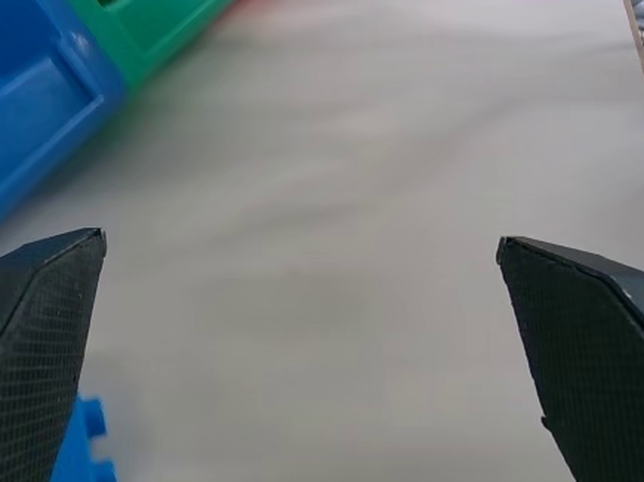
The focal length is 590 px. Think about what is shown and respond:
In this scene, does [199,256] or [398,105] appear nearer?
[199,256]

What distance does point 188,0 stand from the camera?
0.775ft

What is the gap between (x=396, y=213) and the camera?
0.216 m

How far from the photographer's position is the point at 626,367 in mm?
73

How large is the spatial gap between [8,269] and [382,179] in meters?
0.170

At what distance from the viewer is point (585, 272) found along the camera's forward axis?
8.4 centimetres

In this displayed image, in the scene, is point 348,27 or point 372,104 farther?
point 348,27

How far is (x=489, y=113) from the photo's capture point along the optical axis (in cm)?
27.2

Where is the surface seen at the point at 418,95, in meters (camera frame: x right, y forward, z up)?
(0.044, 0.274, 0.068)

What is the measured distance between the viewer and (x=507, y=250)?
0.348 feet

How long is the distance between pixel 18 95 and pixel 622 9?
0.374m

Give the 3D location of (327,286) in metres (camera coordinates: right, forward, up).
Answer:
(0.001, 0.187, -0.014)

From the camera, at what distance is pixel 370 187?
225mm

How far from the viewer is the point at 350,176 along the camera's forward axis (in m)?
0.227

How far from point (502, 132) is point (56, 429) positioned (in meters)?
0.231

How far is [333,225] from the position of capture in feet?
0.678

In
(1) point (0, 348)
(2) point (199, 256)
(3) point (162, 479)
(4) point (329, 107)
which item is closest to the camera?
(1) point (0, 348)

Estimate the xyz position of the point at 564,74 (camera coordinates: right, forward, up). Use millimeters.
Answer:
(124, 310, 86)

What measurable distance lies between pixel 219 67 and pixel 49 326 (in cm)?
21.4

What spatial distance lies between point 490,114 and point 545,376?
0.202 metres

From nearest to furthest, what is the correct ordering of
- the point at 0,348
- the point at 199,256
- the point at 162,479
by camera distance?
the point at 0,348 → the point at 162,479 → the point at 199,256

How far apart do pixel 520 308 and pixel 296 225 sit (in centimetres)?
11.3

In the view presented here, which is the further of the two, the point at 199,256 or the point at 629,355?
the point at 199,256
